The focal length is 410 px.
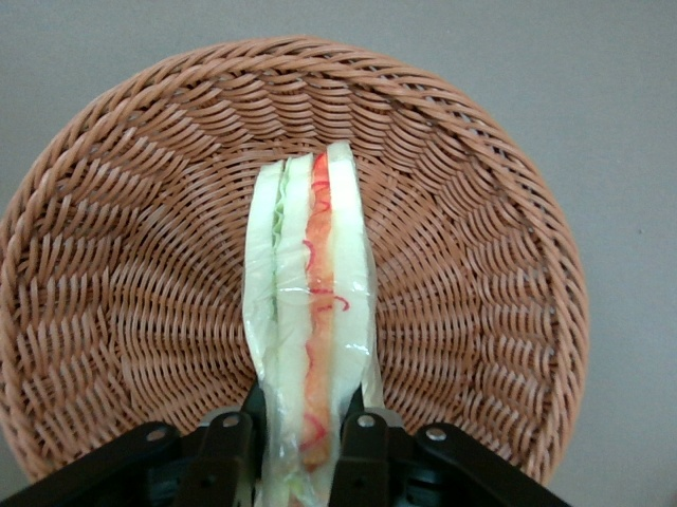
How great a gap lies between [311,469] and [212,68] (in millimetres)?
165

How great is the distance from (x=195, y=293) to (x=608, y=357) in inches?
10.16

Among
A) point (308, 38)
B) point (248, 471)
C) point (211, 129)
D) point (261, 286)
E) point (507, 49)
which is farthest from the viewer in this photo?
point (507, 49)

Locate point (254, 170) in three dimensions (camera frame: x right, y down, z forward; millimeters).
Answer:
(-49, -50, 229)

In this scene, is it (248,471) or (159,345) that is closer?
(248,471)

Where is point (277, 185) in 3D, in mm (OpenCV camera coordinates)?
(-27, -31, 171)

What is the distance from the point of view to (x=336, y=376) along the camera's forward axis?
0.461 ft

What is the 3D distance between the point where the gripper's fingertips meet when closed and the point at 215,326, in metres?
0.099

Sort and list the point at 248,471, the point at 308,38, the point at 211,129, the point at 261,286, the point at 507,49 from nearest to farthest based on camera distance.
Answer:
the point at 248,471
the point at 261,286
the point at 308,38
the point at 211,129
the point at 507,49

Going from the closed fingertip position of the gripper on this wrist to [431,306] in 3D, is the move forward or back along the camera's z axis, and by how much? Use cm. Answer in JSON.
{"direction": "forward", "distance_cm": 7.2}

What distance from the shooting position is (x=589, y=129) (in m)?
0.240

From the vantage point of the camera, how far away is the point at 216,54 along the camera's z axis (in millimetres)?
180

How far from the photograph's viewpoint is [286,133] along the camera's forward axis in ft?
0.739

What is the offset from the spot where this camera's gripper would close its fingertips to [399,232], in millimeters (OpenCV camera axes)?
(45, -67, 68)

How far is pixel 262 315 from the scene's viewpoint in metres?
0.150

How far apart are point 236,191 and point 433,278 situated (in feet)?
0.400

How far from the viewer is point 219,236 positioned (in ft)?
0.770

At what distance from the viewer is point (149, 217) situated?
0.766 ft

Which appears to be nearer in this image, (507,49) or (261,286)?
(261,286)

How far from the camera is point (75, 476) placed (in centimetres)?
9.4

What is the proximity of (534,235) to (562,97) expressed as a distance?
0.103 metres

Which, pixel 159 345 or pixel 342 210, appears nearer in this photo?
pixel 342 210

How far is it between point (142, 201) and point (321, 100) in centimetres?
11.4

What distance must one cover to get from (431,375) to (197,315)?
0.463 ft

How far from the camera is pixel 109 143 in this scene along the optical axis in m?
0.191

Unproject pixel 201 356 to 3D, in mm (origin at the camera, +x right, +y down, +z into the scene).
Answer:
(-82, 57, 240)

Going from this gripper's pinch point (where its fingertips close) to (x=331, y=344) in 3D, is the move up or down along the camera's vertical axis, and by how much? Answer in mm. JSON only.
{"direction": "up", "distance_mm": 22}
